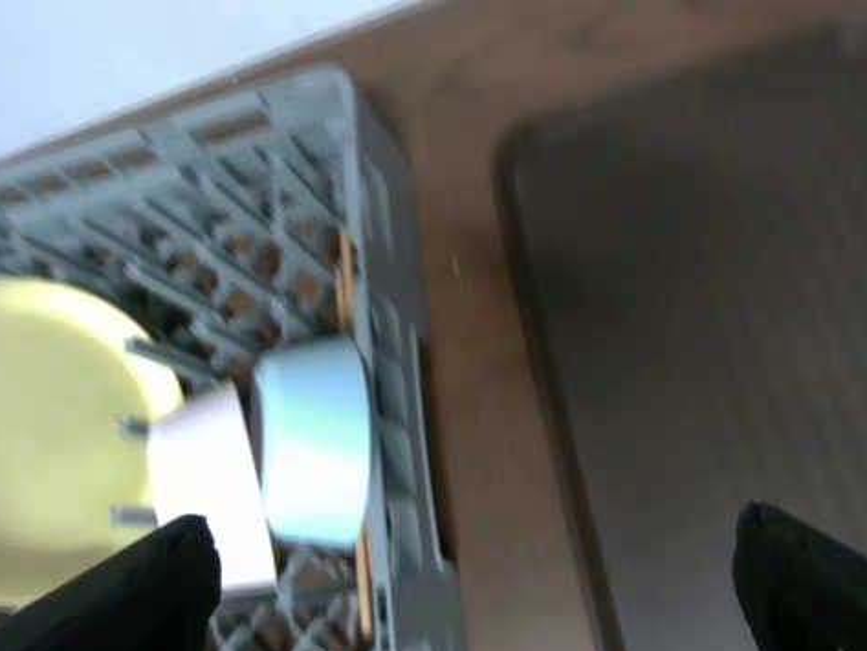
Input: What depth does the camera see the round yellow plate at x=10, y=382 at? Give it in mm. Number only.
Output: 356
Input: Do you need to move left to be aligned with the round yellow plate? (Y/N)
Output: Y
